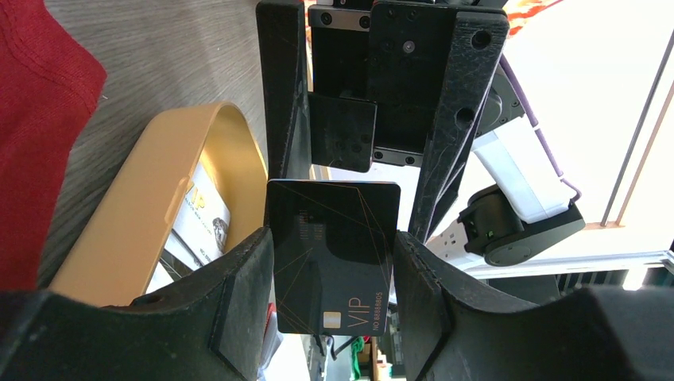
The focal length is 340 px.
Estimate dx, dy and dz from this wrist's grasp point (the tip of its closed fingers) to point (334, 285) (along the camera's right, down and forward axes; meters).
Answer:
(0.001, 0.025, 0.009)

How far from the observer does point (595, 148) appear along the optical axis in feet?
2.778

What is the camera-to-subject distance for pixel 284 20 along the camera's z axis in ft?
0.520

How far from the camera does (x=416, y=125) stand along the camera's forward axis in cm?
19.3

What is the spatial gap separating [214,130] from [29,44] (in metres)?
0.105

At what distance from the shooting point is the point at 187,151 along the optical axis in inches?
6.03

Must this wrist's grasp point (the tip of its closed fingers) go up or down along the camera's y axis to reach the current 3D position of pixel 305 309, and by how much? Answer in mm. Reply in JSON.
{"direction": "down", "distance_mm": 38}

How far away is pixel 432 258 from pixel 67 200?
0.454 feet

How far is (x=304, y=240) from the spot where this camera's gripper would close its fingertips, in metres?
0.012

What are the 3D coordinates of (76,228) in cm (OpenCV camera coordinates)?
(-10.4, 1.4, 13.6)

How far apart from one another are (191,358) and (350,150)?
0.512ft

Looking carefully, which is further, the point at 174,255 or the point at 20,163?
the point at 174,255

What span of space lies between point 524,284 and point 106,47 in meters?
1.256

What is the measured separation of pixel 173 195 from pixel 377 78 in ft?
0.366

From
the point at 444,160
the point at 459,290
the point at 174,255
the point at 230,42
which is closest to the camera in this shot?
the point at 459,290

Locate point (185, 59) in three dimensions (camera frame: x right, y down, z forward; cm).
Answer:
(-10.3, -9.1, 23.3)

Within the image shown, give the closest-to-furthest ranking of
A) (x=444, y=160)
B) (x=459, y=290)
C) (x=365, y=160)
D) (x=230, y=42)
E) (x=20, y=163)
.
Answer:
(x=459, y=290)
(x=20, y=163)
(x=444, y=160)
(x=365, y=160)
(x=230, y=42)

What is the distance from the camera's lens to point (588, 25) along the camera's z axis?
68.1 centimetres

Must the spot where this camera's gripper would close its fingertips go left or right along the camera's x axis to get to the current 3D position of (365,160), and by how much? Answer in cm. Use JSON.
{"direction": "right", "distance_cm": 2.0}

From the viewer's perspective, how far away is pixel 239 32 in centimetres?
34.6

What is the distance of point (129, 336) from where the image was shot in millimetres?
49

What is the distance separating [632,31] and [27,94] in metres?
0.951

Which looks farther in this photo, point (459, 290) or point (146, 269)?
point (146, 269)

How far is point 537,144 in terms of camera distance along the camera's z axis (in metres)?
0.329

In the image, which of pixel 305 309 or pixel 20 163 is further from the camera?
pixel 305 309

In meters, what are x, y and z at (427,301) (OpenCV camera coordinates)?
(0.023, 0.028, 0.087)

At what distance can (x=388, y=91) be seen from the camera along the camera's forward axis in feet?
0.586
